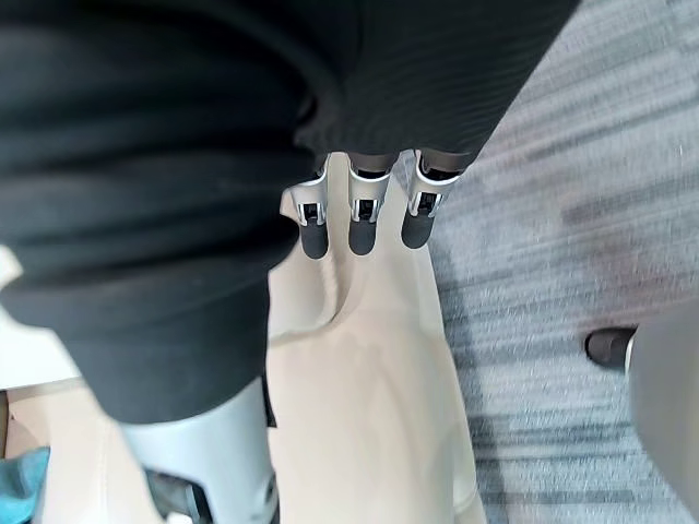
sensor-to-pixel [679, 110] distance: 45.8 centimetres
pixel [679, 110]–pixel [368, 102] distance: 65.4 centimetres
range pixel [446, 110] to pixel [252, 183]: 4.7 centimetres
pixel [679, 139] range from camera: 45.5 centimetres
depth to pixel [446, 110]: 7.1 centimetres
